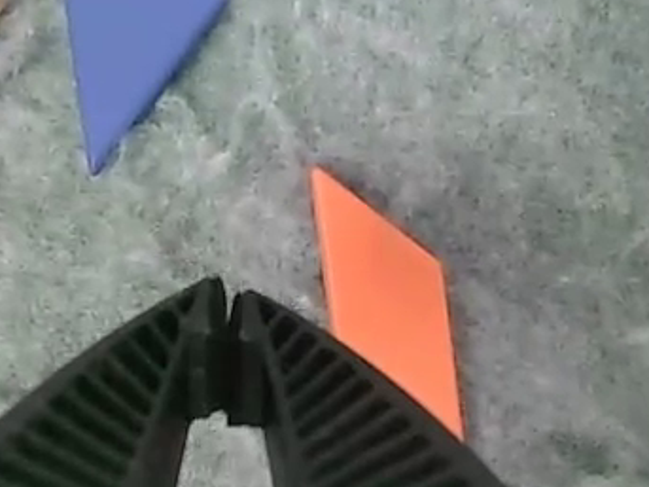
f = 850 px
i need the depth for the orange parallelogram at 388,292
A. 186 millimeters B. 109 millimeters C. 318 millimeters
A
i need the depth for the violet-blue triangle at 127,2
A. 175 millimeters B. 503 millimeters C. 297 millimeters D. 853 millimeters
A
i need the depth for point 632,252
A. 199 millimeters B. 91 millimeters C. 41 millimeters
A
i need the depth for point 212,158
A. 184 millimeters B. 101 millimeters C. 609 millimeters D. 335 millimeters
A
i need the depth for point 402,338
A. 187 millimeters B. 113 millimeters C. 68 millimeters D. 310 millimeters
A
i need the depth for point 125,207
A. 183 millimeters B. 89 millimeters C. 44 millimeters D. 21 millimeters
A
